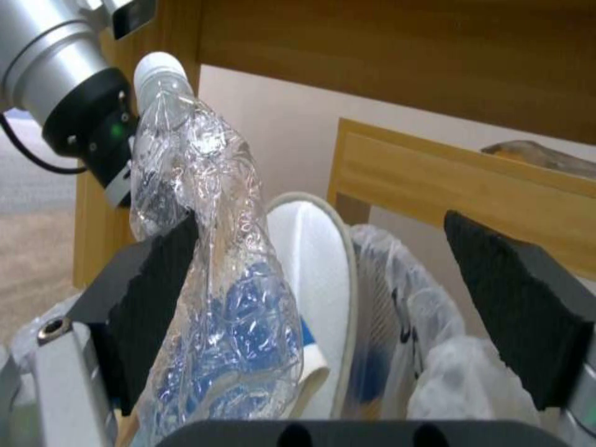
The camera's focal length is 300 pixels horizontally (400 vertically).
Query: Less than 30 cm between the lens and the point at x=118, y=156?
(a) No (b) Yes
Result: (b)
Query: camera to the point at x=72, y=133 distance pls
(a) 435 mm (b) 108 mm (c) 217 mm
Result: (c)
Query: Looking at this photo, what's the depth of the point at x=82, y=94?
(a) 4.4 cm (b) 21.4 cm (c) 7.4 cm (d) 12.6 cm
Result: (b)
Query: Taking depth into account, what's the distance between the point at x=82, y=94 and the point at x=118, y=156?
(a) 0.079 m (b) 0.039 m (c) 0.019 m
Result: (b)
